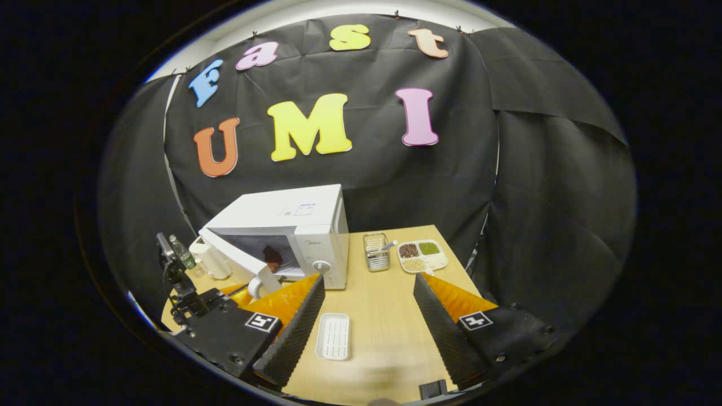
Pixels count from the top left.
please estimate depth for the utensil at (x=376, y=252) It's roughly 0.526 meters from the lens.
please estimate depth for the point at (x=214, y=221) It's roughly 0.429 meters from the lens.
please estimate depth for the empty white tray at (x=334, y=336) It's roughly 0.318 meters from the lens.
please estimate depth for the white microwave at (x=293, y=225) It's roughly 0.391 meters from the lens.
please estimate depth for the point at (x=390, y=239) It's roughly 0.713 meters from the lens.
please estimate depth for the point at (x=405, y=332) It's roughly 0.329 meters from the lens.
